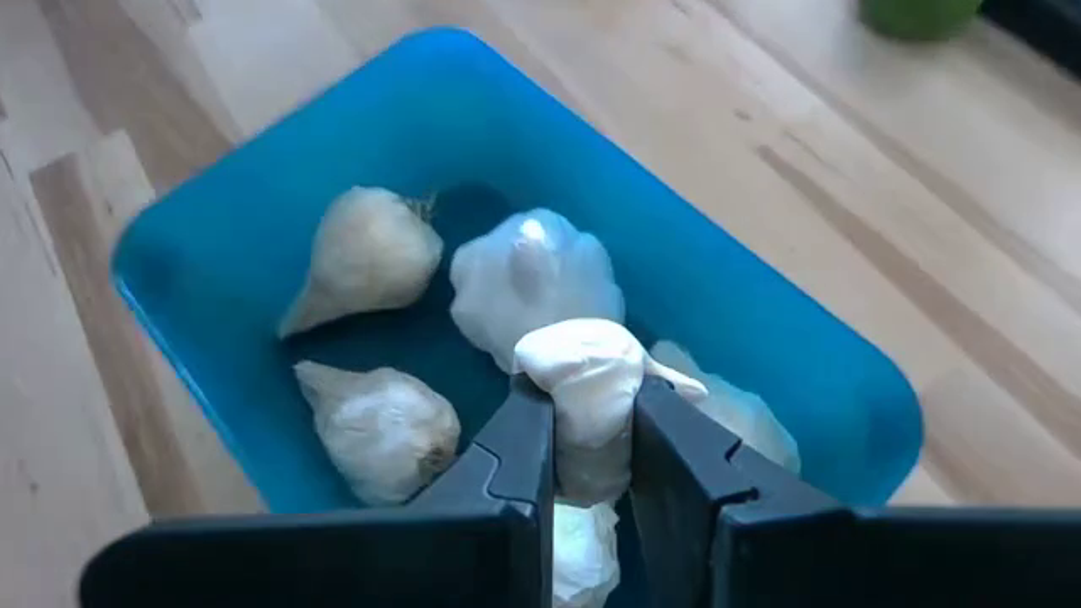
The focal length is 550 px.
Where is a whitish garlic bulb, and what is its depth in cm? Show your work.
Location: (389, 428)
Edges: (324, 446), (430, 390)
Apparent size = √((430 - 324)² + (446 - 390)²) = 120 px
Physical size ≈ 3.3 cm
Depth = focal length × physical size / apparent size = 550 × 3.3 / 120 = 15.1 cm
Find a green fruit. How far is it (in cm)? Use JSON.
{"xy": [929, 26], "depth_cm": 24.2}
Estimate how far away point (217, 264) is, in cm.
17.2
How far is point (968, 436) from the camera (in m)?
0.18
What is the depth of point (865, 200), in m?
0.22
